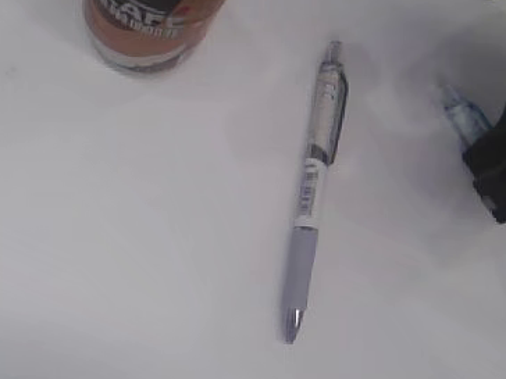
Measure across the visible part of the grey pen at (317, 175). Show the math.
Physical span ≈ 14.4 cm
Edge pixels: (291, 343), (338, 42)
Span in pixels = sqrt((338 - 291)^2 + (343 - 42)^2) = 305 px
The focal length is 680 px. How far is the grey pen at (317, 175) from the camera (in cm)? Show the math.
Depth = focal length * physical span / span in pixels = 680 * 14.4 / 305 = 32.1 cm
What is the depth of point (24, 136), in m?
0.293
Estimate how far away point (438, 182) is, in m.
0.331
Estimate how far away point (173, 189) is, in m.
0.304
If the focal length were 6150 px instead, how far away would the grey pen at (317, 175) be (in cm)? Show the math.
Depth = focal length * physical span / span in pixels = 6150 * 14.4 / 305 = 290.4 cm
